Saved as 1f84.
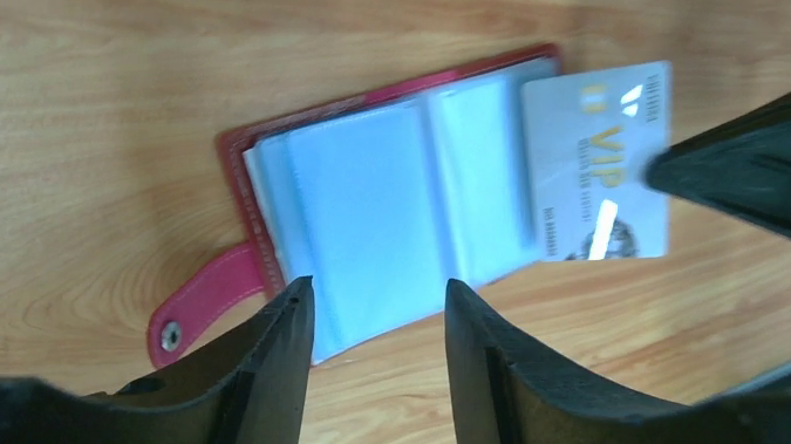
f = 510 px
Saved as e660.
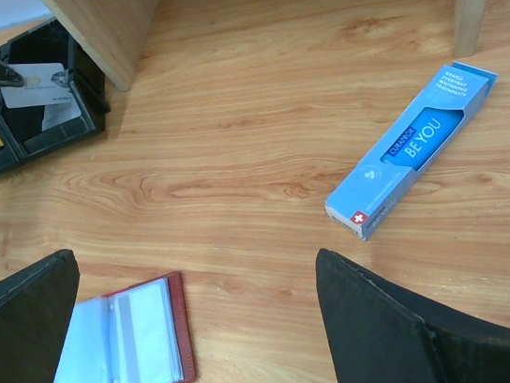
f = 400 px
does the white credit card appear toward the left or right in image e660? left
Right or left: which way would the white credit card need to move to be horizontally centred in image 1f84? left
